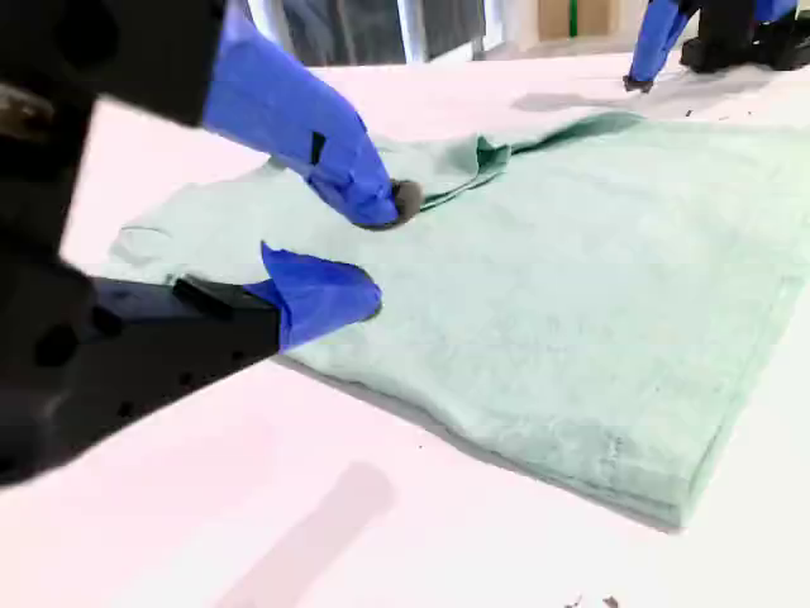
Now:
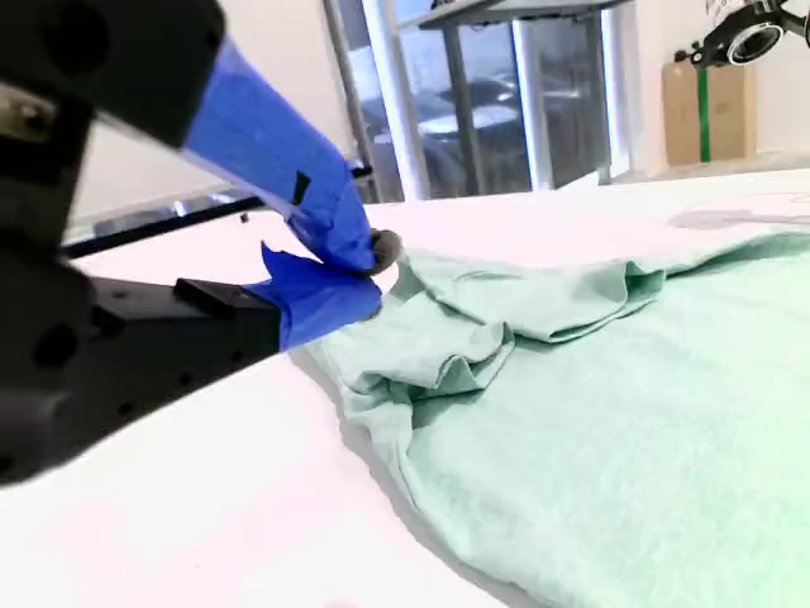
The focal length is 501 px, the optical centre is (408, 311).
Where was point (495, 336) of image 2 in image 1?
hidden
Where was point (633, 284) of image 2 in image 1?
[485, 158]
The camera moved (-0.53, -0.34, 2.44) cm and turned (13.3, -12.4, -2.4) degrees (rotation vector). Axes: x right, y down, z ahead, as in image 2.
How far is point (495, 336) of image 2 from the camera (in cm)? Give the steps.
In image 1: hidden, so can't triangulate
Depth ≈ 19.6 cm
